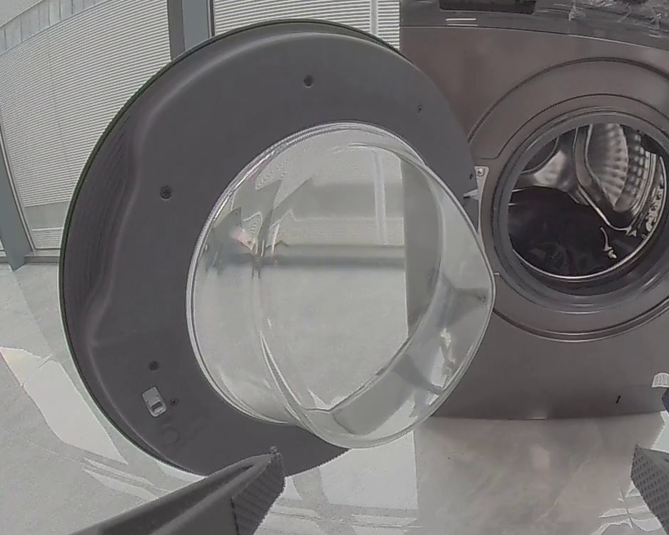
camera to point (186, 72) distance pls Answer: 0.231 metres
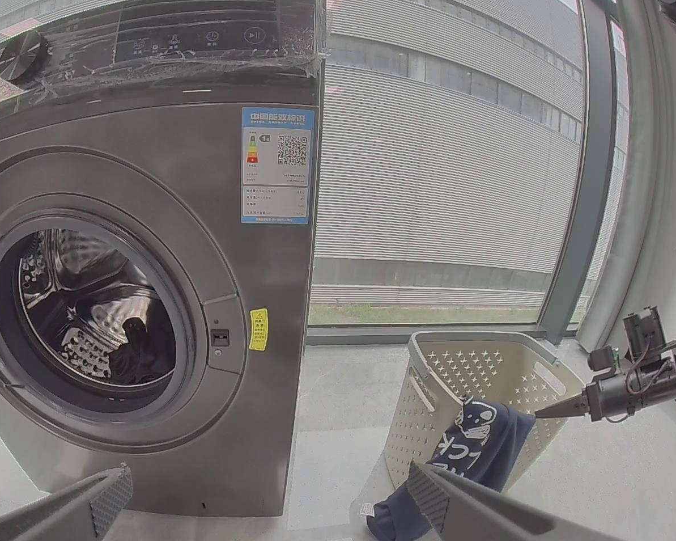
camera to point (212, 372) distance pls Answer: 0.332 metres
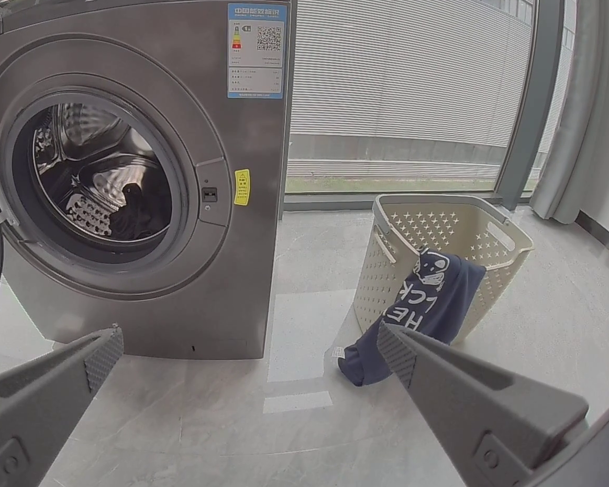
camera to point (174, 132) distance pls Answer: 0.300 metres
